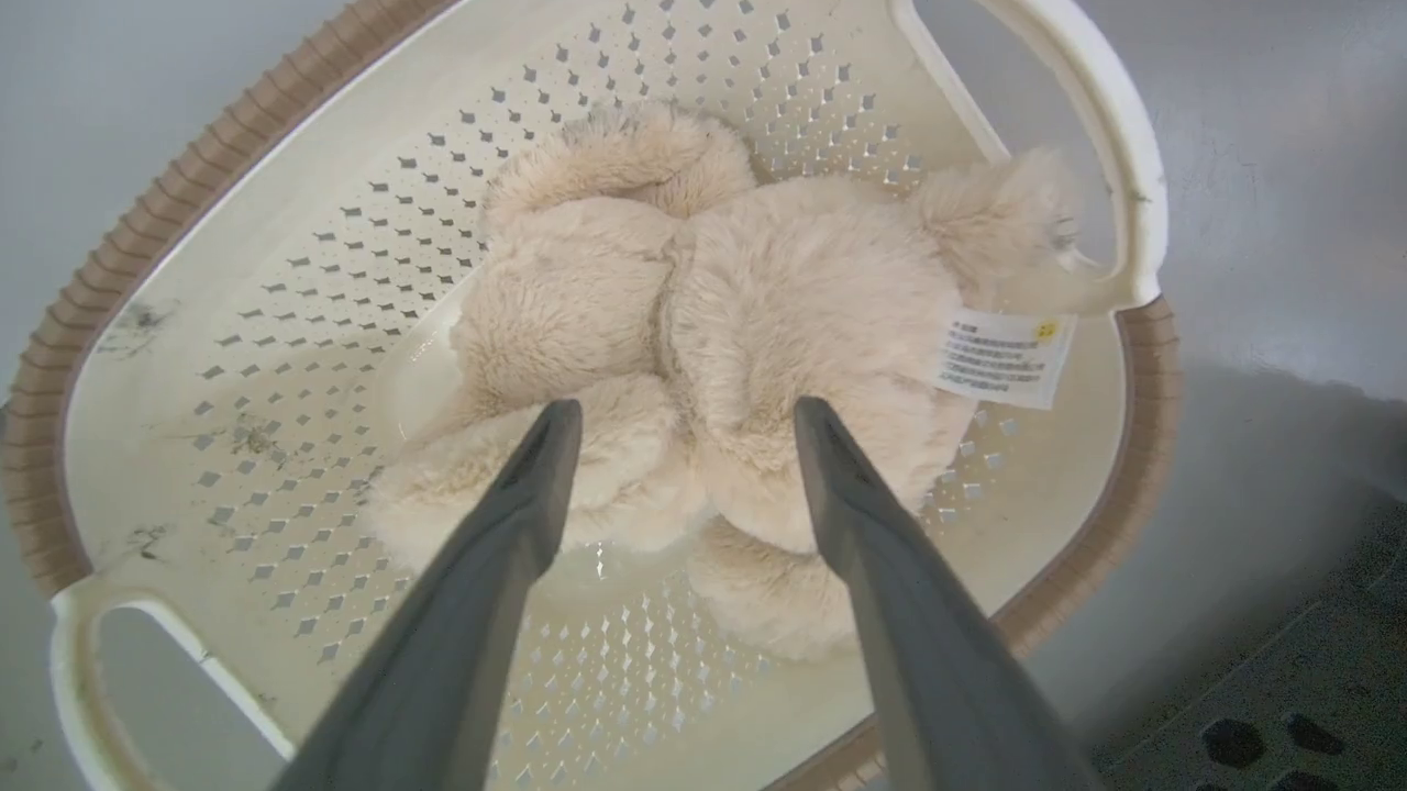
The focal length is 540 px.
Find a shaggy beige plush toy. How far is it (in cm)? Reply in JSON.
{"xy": [746, 329], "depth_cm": 16.4}
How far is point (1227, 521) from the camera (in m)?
0.31
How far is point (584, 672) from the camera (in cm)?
23.8
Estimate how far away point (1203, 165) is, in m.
0.29
